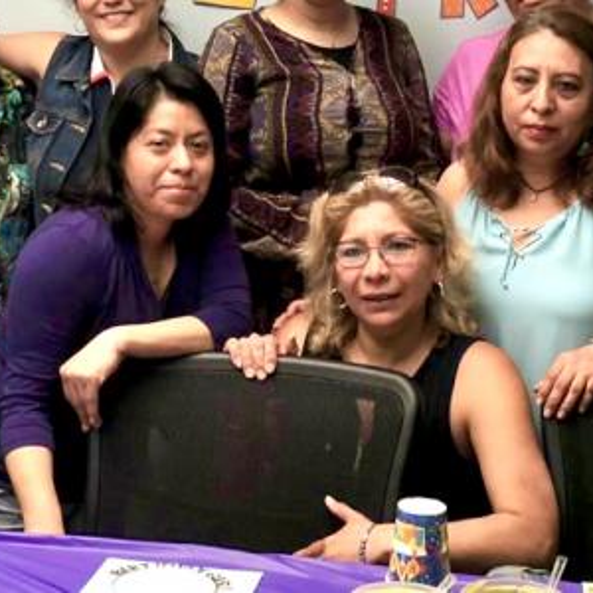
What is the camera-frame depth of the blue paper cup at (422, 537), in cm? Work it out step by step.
Edges: (418, 496), (418, 584)
True size across the view ≈ 9.6 cm
Apparent size = 584 - 496 = 88 px
Focal length ≈ 1240 px
Depth = focal length · true size / apparent size = 1240 · 9.6 / 88 = 135.3 cm
